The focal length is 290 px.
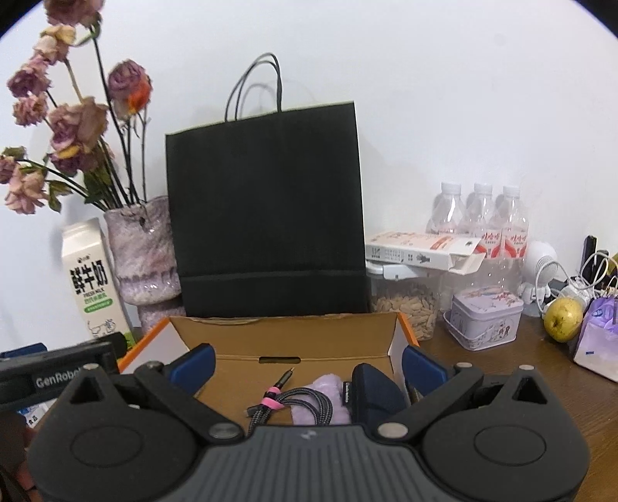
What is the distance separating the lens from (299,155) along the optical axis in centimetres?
31.1

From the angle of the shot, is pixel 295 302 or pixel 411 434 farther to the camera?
pixel 295 302

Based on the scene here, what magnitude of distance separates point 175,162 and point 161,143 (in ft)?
0.48

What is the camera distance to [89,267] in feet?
1.09

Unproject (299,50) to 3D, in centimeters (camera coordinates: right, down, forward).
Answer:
(-1.7, -36.5, 35.4)

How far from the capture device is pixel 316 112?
28.9 centimetres

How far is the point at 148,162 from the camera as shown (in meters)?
0.43

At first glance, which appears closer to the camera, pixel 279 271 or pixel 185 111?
pixel 279 271

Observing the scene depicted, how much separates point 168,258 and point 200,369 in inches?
12.50

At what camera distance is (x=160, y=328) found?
0.36 m

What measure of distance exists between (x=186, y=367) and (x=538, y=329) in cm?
51.3

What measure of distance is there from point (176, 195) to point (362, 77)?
0.33 meters

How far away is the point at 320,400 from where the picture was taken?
0.814 feet

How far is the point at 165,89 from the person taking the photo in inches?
14.93

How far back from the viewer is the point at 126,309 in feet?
1.36

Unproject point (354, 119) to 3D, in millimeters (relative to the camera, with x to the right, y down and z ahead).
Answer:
(50, -176, 282)

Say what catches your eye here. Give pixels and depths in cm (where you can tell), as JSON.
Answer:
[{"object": "lilac tin", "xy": [485, 315], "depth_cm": 33.8}, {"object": "navy pouch", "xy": [375, 394], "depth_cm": 23.9}, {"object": "seed jar", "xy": [406, 305], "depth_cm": 38.1}, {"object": "box", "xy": [286, 336], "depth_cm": 37.7}, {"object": "braided cable", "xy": [294, 406]}, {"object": "pear", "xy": [562, 319]}]

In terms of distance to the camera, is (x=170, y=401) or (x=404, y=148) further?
(x=404, y=148)
